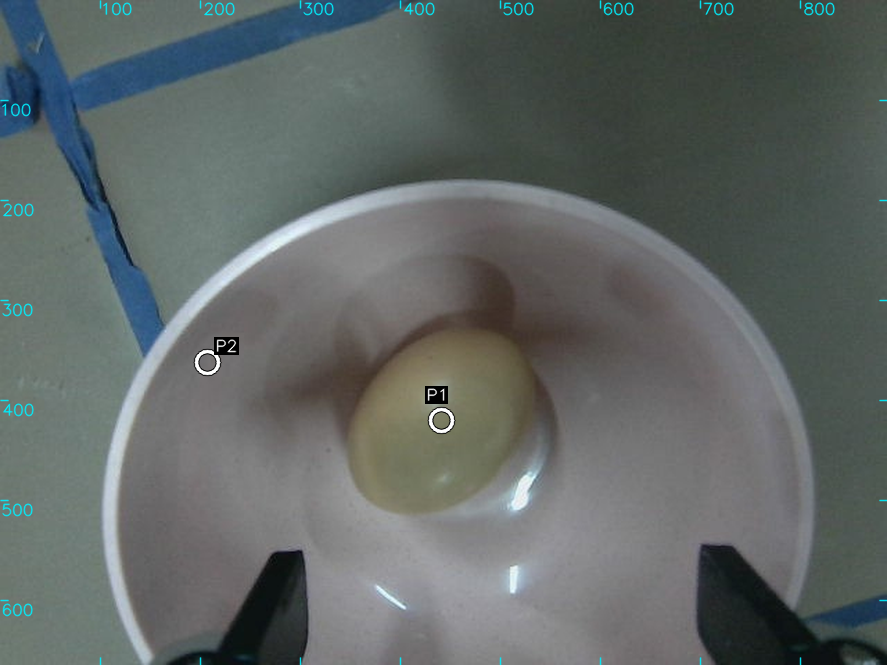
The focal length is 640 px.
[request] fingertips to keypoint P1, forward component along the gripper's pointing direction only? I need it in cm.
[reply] 0.7
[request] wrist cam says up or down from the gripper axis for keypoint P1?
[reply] up
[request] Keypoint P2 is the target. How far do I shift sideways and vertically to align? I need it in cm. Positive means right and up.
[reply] (-6.6, 5.3)
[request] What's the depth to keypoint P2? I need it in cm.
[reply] 14.3
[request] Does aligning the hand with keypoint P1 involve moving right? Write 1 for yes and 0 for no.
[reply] 0
